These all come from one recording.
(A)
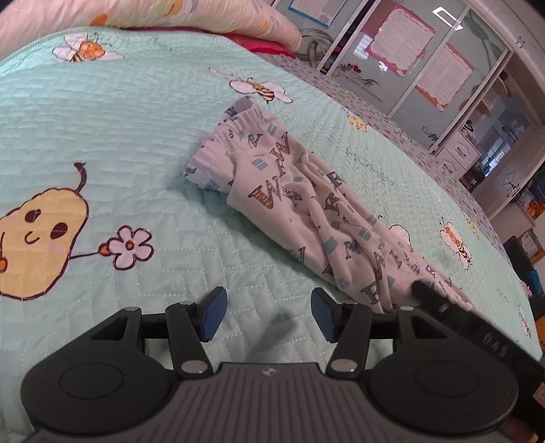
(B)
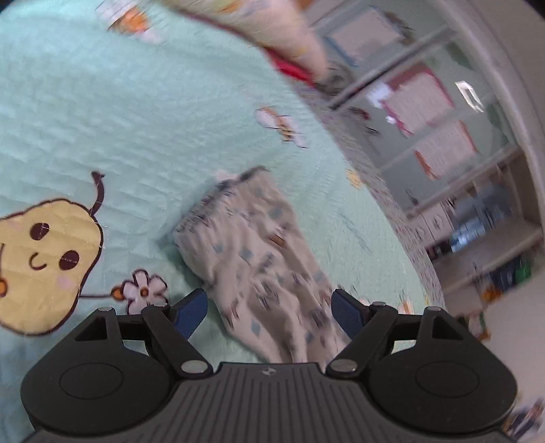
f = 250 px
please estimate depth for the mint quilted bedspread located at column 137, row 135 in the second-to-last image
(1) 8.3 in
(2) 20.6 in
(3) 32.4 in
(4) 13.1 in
(1)
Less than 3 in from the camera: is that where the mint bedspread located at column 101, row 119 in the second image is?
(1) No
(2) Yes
(1)
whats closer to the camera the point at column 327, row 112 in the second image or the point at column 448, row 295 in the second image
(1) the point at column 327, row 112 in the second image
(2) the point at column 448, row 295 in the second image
(1)
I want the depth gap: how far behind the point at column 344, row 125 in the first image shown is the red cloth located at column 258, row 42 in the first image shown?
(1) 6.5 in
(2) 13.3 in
(2)
